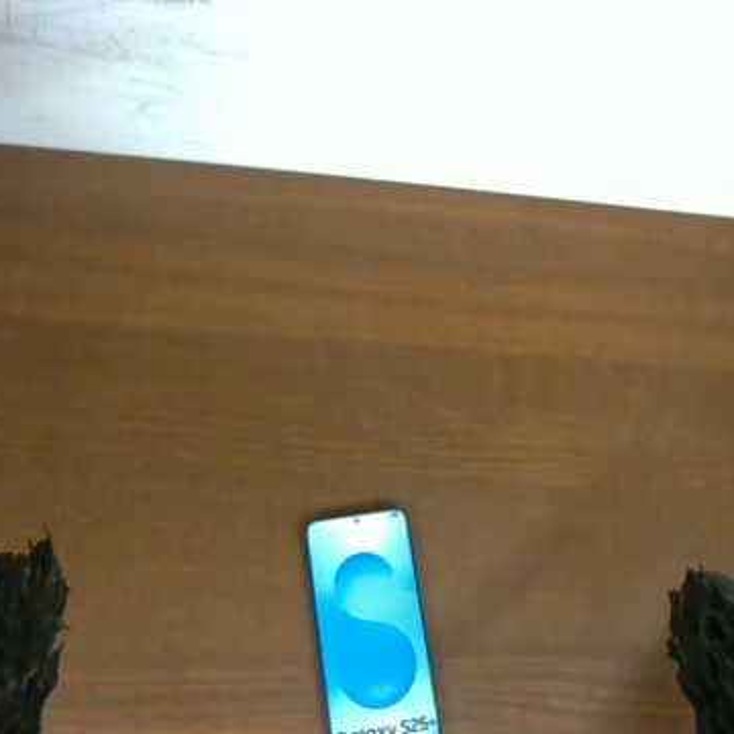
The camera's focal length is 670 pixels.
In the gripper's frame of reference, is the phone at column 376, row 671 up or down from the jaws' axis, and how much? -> down by 12.3 inches
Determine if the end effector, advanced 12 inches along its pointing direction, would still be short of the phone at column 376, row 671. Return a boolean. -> false
